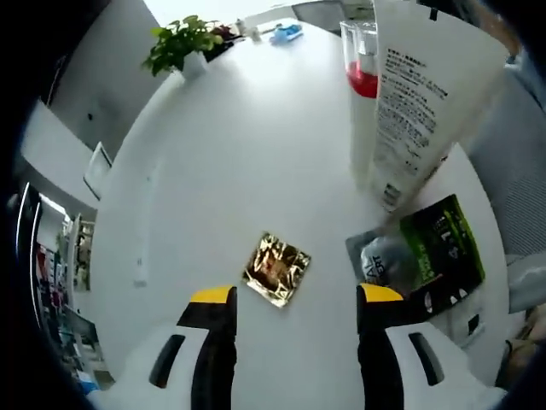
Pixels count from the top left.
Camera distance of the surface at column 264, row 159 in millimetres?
About 244 millimeters.

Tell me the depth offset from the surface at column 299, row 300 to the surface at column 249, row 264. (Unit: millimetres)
About 27 millimeters.

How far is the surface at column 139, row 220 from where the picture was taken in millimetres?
About 290 millimeters.

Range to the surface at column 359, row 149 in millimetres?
About 151 millimeters.

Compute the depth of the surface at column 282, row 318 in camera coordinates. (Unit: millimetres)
About 164 millimeters.

